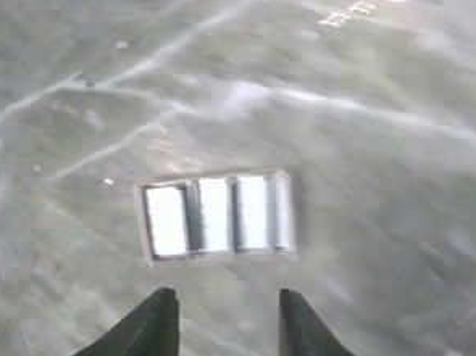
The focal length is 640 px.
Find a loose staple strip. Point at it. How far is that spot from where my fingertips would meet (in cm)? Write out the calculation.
Where the fingertips would meet: pixel (226, 304), depth ≈ 14.9 cm
Loose staple strip: pixel (217, 213), depth ≈ 23.2 cm
Forward = object depth - fingertip depth = 23.2 - 14.9 = 8.3 cm
Right of the fingertips ≈ -0.6 cm
Down from the fingertips ≈ -2.3 cm
Total distance = √(forward² + right² + down²) = √(8.3² + (-0.6)² + (-2.3)²) = 8.6 cm
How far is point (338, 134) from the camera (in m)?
0.218
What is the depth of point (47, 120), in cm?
23.8
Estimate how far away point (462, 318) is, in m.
0.223
